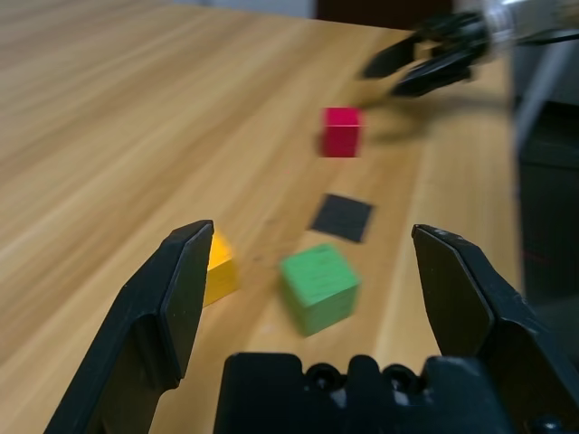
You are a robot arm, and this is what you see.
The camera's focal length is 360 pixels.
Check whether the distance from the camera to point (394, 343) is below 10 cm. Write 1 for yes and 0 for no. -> 0
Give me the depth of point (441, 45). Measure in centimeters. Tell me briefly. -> Point (441, 45) lies at roughly 36.6 cm from the camera.
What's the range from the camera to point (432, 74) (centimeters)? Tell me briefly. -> The distance from the camera to point (432, 74) is 34.8 cm.
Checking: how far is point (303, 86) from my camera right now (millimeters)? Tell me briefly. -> The camera sees point (303, 86) at a depth of 526 mm.
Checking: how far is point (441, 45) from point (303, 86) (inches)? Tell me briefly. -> The direct distance between point (441, 45) and point (303, 86) works out to 8.3 in.
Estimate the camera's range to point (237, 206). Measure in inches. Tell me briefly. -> The camera is separated from point (237, 206) by 13.2 in.
